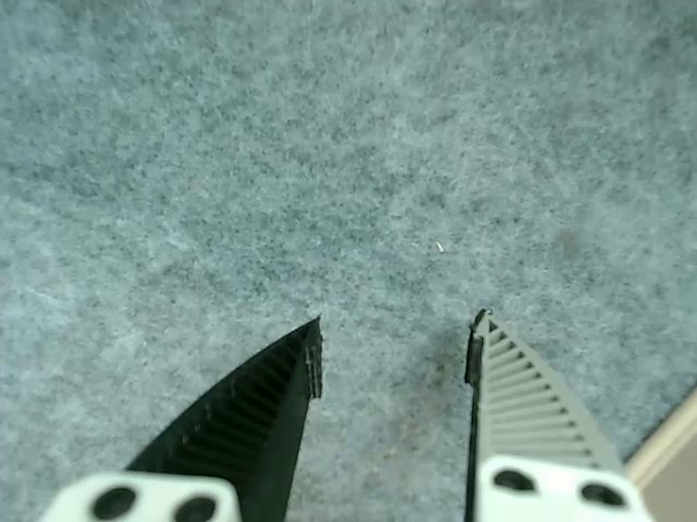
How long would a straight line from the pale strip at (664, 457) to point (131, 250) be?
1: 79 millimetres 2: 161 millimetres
2: 161 millimetres

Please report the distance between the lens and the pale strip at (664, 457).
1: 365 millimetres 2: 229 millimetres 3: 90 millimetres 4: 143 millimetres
4: 143 millimetres

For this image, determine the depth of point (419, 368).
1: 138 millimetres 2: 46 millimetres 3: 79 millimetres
1: 138 millimetres

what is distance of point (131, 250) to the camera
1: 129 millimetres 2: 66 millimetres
1: 129 millimetres

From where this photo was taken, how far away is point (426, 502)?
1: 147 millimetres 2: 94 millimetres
1: 147 millimetres

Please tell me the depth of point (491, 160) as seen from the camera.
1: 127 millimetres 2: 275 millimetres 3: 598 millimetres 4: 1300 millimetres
1: 127 millimetres

